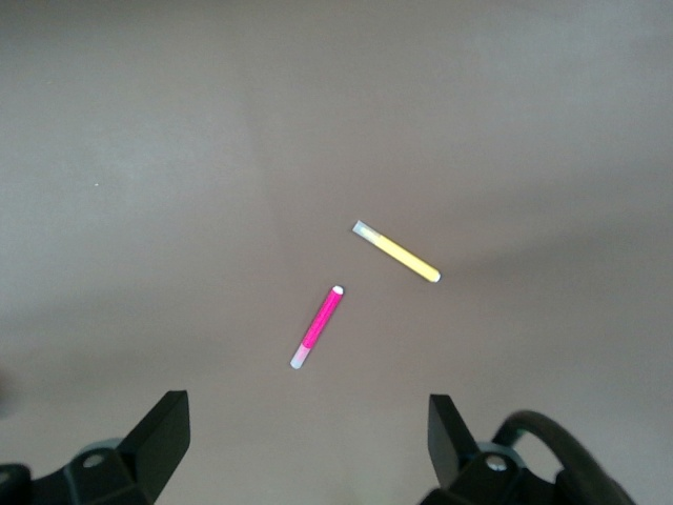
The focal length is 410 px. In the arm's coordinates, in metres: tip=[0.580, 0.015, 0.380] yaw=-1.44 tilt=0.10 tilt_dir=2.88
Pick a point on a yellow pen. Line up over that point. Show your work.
Yellow pen: pixel (412, 262)
Where the gripper would land: (338, 240)
Offset right in the image ≈ 0.098 m
Offset up in the image ≈ -0.029 m
Image right, in the arm's axes = (cos(yaw), sin(yaw)) = (cos(-1.44), sin(-1.44)) = (0.130, -0.991)
Image up, in the arm's axes = (-sin(yaw), cos(yaw)) = (0.991, 0.130)
Move = offset right * image right + offset up * image up = 0.098 * (0.130, -0.991) + (-0.029) * (0.991, 0.130) = (-0.016, -0.101) m
New position = tip + move = (0.580, 0.015) + (-0.016, -0.101) = (0.564, -0.086) m
Distance to move = sqrt((-0.016)^2 + (-0.101)^2) = 0.102 m
Lined up already (within 0.02 m)? 0.102 >= 0.02, so no
